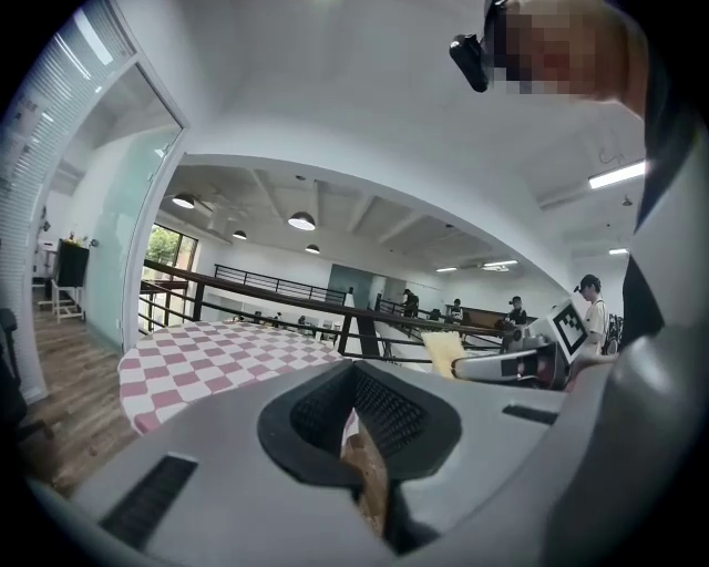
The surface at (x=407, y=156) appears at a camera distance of 1.37 metres.
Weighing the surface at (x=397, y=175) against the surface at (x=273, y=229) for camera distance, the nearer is the surface at (x=397, y=175).
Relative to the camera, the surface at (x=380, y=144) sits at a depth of 1.32 metres.
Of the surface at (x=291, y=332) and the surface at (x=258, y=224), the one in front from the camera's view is the surface at (x=291, y=332).
